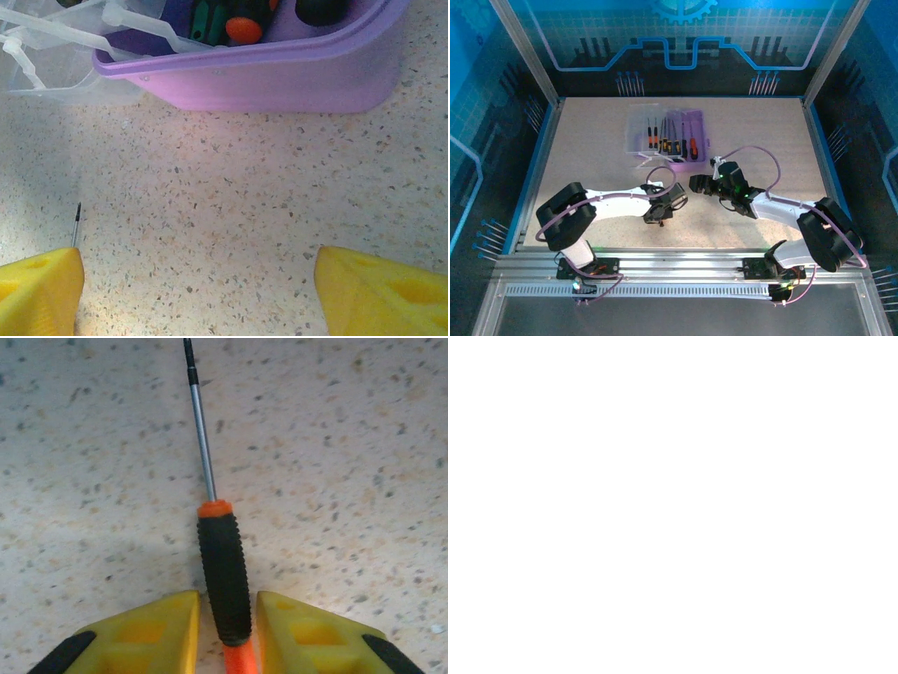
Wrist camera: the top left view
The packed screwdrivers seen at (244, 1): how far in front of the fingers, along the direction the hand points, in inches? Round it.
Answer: 5 inches more.
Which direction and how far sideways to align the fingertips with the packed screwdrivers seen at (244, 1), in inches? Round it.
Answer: About 1 inch right.
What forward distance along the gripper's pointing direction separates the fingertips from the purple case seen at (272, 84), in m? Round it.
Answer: 0.07 meters ahead.
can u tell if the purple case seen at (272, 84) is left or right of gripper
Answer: I'd say right.
